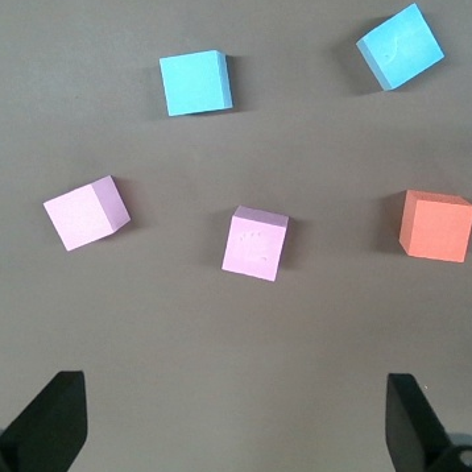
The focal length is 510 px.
(1) Tool frame: the pink block @ (88, 211)'s up/down offset from the tool axis? [mm] Format: JSON Positive means down.
Solution: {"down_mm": -25}
(2) gripper pushed 600 millimetres where it points... still short of the pink block @ (88, 211)? Format: JSON
Solution: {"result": false}
(3) Starting from the current fingertip position, how should the arm move in the gripper frame to reach the orange block @ (438, 220)? [mm] Format: JSON Positive means right and down and forward.
Solution: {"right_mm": 188, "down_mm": -18, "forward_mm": 373}
